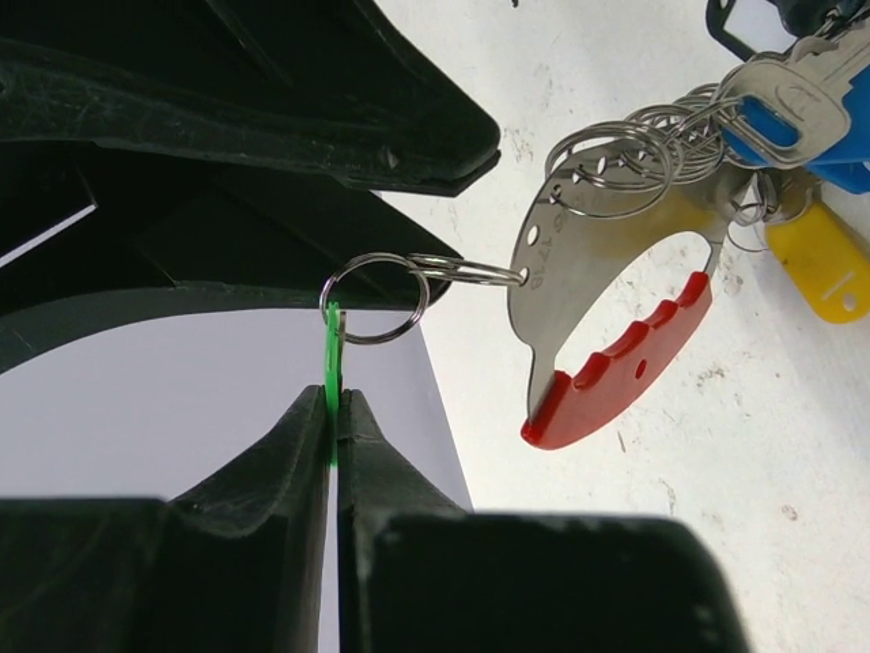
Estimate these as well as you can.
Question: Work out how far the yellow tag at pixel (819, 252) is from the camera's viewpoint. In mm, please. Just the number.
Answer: 184

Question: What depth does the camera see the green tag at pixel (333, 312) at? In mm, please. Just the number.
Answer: 129

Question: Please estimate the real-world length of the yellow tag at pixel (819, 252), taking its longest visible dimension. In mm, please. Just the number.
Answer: 36

